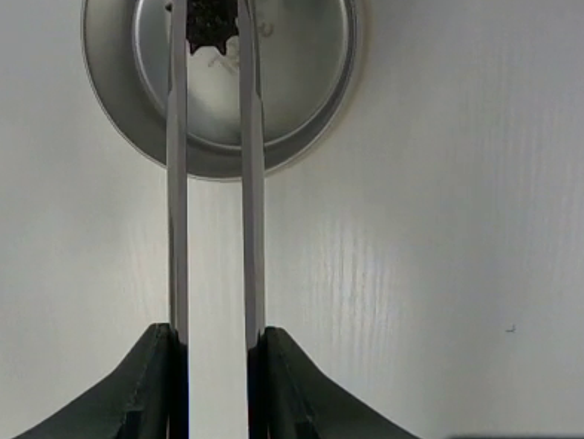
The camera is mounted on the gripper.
Range to the point at <434, 40>?
=> 270 mm
Of the two, the point at <112, 432> and the point at <535, 180>, which is closest to the camera?
=> the point at <112, 432>
the depth at the point at <156, 151>?
=> 270 mm
i need the depth for the point at <384, 232>
=> 298 mm
How far is the point at <553, 94> from me, looking through this camera?
=> 273 mm
Depth reading at the point at <161, 252>?
=> 312 mm
